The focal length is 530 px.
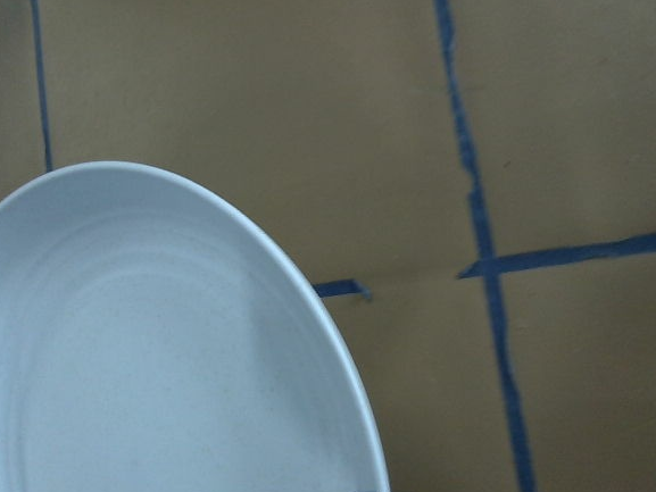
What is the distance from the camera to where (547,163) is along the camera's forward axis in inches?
11.71

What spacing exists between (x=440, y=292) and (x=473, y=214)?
53mm

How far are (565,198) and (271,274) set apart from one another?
7.85 inches

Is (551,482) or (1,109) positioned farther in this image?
(1,109)

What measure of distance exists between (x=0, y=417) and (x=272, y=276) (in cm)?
15.0

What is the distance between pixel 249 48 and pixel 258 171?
9.6 centimetres

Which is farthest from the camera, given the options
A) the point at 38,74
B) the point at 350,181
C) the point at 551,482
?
the point at 38,74

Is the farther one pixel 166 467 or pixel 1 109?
pixel 1 109

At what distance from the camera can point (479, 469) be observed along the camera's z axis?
0.32 m

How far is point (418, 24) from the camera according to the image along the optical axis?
0.34m

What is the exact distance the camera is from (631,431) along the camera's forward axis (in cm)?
27.6

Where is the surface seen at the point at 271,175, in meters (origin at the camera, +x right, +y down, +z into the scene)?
(-0.042, -0.053, 0.392)

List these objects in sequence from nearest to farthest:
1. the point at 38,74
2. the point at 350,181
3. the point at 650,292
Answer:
1. the point at 650,292
2. the point at 350,181
3. the point at 38,74

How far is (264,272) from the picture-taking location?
0.558ft

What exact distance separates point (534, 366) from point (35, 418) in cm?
25.3

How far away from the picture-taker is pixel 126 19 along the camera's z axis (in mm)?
470

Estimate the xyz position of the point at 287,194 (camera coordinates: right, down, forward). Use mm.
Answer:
(-30, -37, 385)

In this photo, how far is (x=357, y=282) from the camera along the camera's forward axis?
35.6cm

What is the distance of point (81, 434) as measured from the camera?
212mm

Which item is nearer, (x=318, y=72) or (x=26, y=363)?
(x=26, y=363)

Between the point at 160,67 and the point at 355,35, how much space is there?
185 mm

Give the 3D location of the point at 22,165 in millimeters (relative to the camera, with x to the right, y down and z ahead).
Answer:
(-311, -82, 541)

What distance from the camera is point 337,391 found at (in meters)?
0.15
